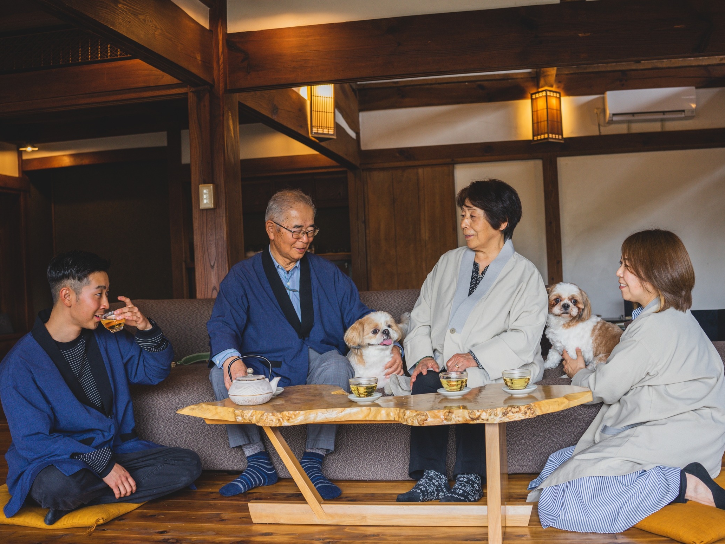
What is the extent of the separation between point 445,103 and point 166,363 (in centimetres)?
513

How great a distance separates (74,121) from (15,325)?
2.34m

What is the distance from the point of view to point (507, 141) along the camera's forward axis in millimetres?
6709

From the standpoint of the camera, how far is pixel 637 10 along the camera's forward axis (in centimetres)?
368

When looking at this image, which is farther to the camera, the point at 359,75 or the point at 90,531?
the point at 359,75

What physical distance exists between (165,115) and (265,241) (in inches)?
72.0

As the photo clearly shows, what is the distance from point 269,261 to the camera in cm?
283

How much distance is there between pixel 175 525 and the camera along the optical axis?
221cm

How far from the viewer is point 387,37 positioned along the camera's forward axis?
3.83m

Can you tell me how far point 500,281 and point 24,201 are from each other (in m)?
6.28

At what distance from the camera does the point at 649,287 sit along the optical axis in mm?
2104

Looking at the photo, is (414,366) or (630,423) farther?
(414,366)

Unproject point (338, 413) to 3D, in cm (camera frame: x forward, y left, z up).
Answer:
(186, 7, -43)

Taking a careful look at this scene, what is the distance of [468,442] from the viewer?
2289mm

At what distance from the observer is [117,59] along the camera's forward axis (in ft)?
12.9

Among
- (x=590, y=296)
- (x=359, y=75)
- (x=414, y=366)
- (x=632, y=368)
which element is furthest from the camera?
(x=590, y=296)

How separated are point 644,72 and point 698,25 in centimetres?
322

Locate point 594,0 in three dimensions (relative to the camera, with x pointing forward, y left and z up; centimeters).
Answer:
(372, -142, 166)

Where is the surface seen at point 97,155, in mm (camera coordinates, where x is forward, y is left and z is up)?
(6886, 2999, 1322)

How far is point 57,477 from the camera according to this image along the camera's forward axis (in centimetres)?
215

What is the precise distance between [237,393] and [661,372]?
4.65ft

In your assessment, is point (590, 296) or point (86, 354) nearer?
point (86, 354)

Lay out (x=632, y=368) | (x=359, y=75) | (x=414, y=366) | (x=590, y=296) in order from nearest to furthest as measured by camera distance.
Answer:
(x=632, y=368) < (x=414, y=366) < (x=359, y=75) < (x=590, y=296)
